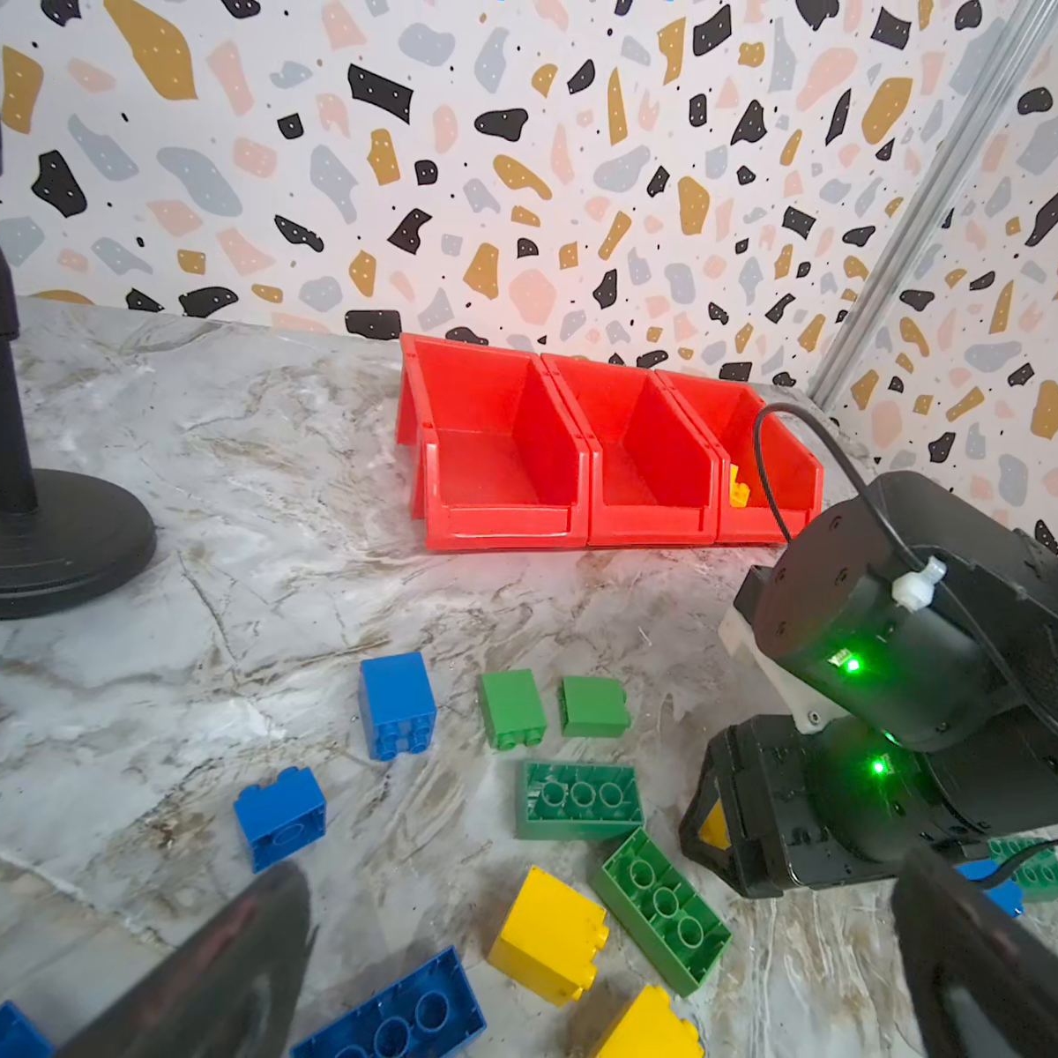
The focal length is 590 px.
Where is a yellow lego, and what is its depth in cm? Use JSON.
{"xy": [554, 935], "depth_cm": 25.5}
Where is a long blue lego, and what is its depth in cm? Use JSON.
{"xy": [395, 677], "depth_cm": 31.5}
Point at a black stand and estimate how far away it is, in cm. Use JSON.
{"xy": [13, 541], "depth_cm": 29.8}
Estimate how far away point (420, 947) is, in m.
0.263
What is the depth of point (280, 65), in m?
0.472
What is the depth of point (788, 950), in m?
0.313
